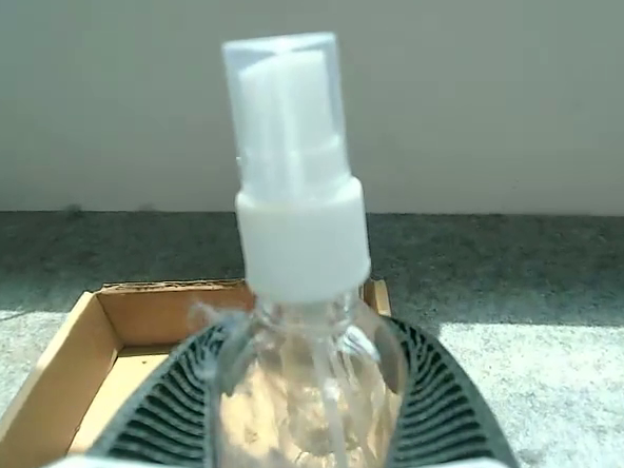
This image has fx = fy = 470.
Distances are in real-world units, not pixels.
How far from the spot at pixel column 71, row 113 is the spot at pixel column 217, row 159? Answer: About 109 mm.
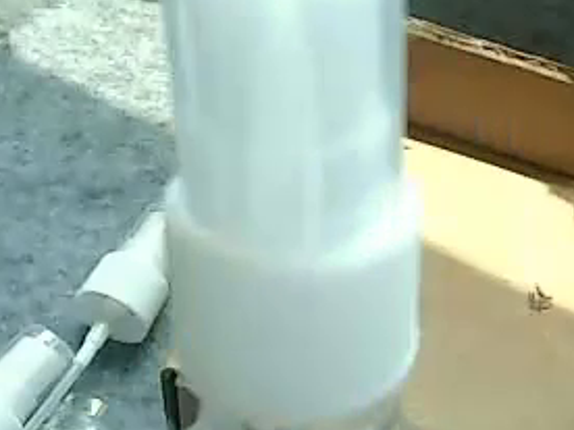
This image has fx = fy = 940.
How far from the spot at pixel column 84, row 383 is the spot at pixel column 448, row 46? Answer: About 157 mm.
